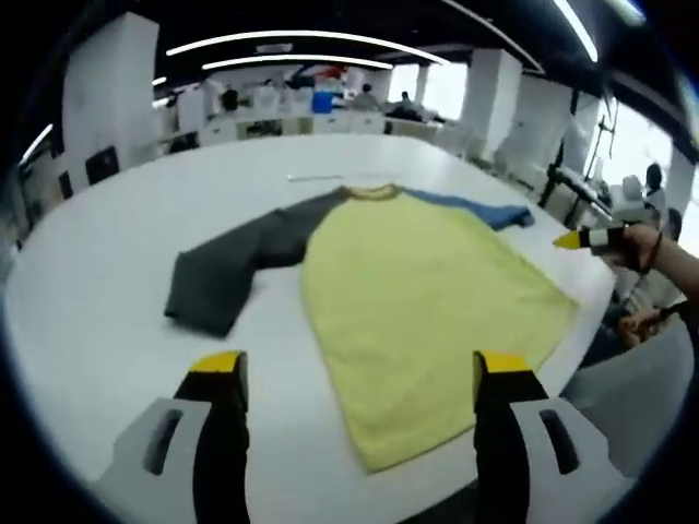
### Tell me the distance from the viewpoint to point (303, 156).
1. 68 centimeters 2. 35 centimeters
1

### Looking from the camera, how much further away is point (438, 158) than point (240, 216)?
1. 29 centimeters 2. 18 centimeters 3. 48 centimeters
3

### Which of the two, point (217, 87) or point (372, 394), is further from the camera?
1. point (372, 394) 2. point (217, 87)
2

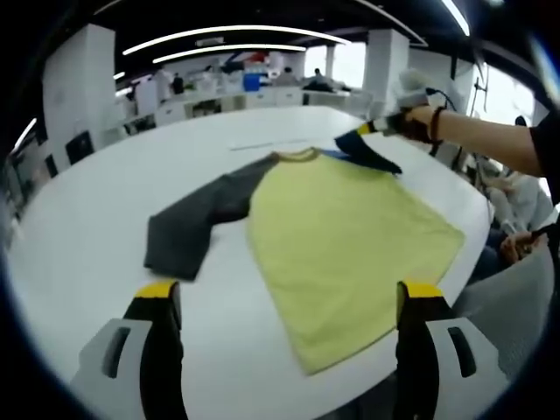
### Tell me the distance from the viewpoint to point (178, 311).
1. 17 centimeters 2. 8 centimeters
2

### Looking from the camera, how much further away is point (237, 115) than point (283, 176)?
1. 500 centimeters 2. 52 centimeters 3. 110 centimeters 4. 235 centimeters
2

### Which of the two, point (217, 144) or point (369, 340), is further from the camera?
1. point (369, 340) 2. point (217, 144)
2

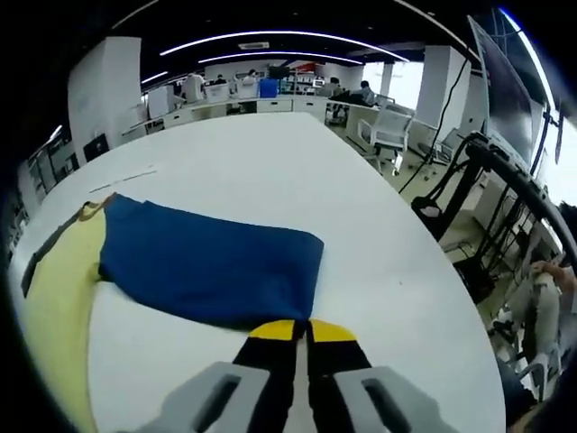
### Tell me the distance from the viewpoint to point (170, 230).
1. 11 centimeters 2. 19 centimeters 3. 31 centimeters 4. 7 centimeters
2

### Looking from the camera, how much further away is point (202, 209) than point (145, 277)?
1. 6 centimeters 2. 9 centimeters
2

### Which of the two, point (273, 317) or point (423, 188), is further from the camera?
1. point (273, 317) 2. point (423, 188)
2

